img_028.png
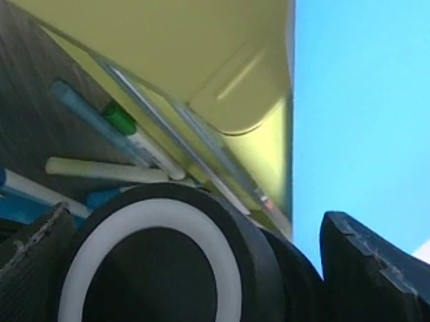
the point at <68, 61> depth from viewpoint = 355 mm
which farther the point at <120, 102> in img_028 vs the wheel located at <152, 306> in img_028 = the point at <120, 102> in img_028
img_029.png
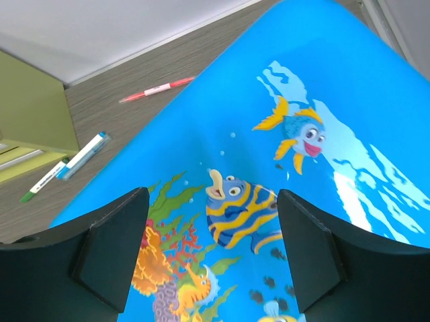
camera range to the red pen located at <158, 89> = 464 mm
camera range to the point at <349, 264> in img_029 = 67 mm
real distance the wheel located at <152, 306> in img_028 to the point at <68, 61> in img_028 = 278 mm
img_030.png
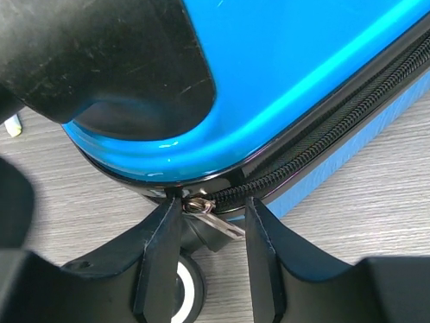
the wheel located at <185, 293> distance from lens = 201 mm
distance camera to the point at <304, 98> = 134 mm
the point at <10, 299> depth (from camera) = 36 mm
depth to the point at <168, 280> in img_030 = 120 mm
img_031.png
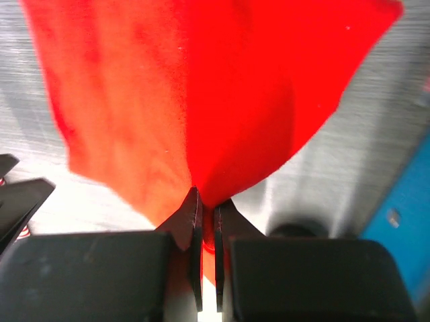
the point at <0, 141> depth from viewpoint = 299 mm
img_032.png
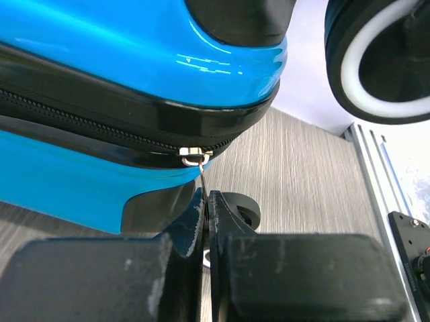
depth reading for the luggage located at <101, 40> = 84 mm
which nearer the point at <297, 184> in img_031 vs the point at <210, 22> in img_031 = the point at <210, 22> in img_031
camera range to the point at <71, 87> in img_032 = 94 mm
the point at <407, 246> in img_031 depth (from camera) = 137 mm
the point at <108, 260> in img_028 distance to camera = 115 mm
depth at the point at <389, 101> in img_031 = 165 mm
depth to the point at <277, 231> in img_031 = 240 mm
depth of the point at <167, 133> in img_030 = 118 mm
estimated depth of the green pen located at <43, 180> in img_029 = 492 mm
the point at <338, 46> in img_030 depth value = 133 mm
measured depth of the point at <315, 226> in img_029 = 90 mm
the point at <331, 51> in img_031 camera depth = 160 mm
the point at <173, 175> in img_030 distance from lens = 131 mm
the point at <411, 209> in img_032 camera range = 422 mm
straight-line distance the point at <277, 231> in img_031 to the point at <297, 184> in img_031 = 53 mm
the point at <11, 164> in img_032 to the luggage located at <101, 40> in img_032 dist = 100 mm
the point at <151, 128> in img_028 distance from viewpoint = 415 mm
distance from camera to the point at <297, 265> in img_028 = 120 mm
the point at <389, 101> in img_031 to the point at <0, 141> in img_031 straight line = 381 mm
